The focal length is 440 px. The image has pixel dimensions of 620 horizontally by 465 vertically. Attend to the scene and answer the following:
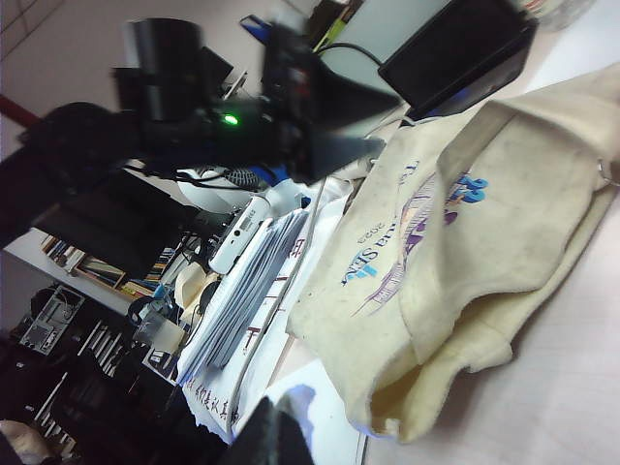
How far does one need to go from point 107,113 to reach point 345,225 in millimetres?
333

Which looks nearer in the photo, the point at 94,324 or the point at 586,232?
the point at 586,232

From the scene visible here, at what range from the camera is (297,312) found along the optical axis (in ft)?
1.815

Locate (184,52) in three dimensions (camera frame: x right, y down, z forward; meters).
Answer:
(-0.101, -0.137, 0.340)

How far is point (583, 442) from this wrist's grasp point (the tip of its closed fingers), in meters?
0.183

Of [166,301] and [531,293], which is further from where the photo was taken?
[166,301]

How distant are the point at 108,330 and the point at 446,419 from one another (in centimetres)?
276.9

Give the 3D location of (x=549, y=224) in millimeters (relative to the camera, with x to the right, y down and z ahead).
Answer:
(153, -4, 290)

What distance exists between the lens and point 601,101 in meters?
0.274

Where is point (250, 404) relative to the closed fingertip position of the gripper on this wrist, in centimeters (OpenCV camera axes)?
(-7.7, 19.0, 48.5)

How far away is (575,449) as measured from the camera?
8.13 inches

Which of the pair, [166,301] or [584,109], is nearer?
[584,109]

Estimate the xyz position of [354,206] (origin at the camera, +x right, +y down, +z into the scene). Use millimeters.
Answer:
(53, -33, 605)

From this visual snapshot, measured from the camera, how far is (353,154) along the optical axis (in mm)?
416

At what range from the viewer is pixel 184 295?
114.0 cm

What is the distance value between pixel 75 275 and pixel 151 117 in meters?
2.669

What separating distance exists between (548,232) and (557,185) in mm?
37

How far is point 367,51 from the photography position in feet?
2.399

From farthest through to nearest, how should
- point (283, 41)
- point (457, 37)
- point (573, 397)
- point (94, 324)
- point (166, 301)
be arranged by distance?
point (94, 324), point (166, 301), point (457, 37), point (283, 41), point (573, 397)

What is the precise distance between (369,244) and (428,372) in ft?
0.799

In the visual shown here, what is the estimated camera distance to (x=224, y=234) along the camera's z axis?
0.886m

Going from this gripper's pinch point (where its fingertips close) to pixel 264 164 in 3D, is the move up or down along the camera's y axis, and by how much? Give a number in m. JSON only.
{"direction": "up", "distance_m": 0.094}

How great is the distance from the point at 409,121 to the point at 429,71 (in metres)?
0.085

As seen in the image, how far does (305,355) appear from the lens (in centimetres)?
53.7

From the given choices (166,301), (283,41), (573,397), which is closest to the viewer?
(573,397)

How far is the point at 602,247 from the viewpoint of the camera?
25.8 cm

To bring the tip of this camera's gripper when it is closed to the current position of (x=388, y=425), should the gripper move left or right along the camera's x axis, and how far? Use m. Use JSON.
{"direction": "right", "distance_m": 0.053}
